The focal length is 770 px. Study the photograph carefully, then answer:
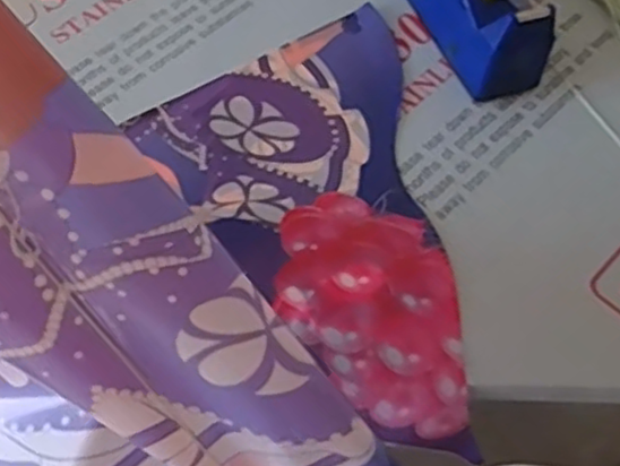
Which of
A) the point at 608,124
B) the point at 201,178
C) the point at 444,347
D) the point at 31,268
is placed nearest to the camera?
the point at 31,268

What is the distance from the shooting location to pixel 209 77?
30.22 inches

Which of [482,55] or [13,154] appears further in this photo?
[482,55]

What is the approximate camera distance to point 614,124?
774 mm

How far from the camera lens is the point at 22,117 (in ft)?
0.904

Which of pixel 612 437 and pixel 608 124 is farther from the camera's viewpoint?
pixel 612 437

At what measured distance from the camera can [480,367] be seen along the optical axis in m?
0.618

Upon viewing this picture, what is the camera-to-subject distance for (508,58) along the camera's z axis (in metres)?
0.723

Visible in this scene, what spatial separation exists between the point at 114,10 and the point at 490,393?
541 millimetres

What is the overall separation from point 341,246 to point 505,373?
6.60 inches

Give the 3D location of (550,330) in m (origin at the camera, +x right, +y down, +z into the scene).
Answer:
(0.192, 0.079, 0.642)

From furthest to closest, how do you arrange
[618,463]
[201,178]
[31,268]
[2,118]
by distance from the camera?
[618,463]
[201,178]
[31,268]
[2,118]

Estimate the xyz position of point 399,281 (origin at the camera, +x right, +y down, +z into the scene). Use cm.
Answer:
(7.4, 4.1, 65.6)

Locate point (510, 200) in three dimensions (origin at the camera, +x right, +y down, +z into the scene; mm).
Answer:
(179, -29, 715)

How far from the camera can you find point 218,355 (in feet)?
1.128

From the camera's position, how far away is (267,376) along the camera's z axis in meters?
0.354

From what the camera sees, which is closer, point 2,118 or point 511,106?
point 2,118

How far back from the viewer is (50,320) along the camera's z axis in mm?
325

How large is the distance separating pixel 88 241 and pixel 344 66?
527 mm

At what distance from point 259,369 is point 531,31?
488 mm

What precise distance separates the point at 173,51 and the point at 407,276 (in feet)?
1.122

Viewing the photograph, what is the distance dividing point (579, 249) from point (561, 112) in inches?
6.13

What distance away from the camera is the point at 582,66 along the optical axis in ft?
2.659
